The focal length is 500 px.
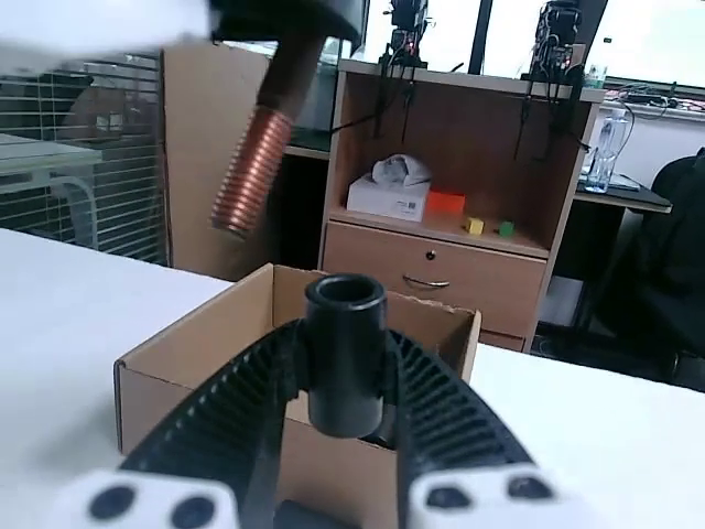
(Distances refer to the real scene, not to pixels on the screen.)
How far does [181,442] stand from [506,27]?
7.286 ft

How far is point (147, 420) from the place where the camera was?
0.859ft

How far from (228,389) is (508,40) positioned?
2.19m

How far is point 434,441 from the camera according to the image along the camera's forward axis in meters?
0.09

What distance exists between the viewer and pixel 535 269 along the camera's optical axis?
4.114 ft

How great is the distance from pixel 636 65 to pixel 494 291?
59.11 inches

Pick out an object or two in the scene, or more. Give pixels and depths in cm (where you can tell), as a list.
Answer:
- white table (66,298)
- sleeve (345,330): 12.2 cm
- open cardboard box (166,380)

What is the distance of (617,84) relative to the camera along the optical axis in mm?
2153

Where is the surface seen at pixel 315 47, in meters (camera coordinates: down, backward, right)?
(-0.057, -0.130, -0.012)

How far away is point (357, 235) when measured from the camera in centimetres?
131.1

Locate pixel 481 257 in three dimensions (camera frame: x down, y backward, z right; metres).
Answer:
(-0.019, -1.266, 0.306)

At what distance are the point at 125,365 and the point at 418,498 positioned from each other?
0.22m

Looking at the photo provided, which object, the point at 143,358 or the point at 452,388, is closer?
the point at 452,388

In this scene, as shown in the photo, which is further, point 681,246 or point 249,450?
point 681,246

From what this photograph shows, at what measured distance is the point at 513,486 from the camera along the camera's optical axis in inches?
3.03

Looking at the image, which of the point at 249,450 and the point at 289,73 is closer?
the point at 249,450

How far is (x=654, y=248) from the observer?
170.4cm

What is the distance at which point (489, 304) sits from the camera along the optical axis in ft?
4.26
